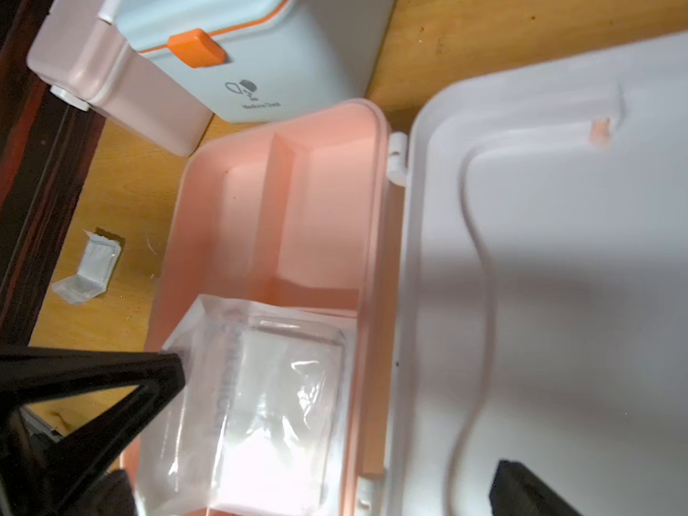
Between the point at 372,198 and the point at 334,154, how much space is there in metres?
0.06

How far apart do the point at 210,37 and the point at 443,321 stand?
0.29 meters

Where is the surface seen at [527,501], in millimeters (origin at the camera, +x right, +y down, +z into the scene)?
(41, 52, 89)

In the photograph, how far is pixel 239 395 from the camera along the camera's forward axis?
17.0 cm

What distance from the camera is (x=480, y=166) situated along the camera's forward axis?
0.19 meters

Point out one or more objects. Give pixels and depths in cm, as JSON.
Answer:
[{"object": "gauze packet", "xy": [263, 415], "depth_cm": 17.1}]

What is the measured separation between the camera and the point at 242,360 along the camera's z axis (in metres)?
0.17

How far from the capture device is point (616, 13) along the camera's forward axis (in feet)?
0.96

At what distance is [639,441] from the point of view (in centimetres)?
14.5

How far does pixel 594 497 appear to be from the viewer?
145mm

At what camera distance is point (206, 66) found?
0.35 m

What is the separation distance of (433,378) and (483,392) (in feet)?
0.07

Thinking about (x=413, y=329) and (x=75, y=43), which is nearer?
(x=413, y=329)

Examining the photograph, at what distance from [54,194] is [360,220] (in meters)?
0.72

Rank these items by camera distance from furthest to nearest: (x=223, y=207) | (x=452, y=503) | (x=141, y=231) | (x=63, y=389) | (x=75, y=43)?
(x=141, y=231) > (x=75, y=43) > (x=223, y=207) > (x=452, y=503) > (x=63, y=389)

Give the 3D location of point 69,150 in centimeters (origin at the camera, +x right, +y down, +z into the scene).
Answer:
(-52.5, -19.1, 67.7)

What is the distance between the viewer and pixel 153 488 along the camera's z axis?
151 mm

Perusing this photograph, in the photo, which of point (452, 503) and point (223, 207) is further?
point (223, 207)
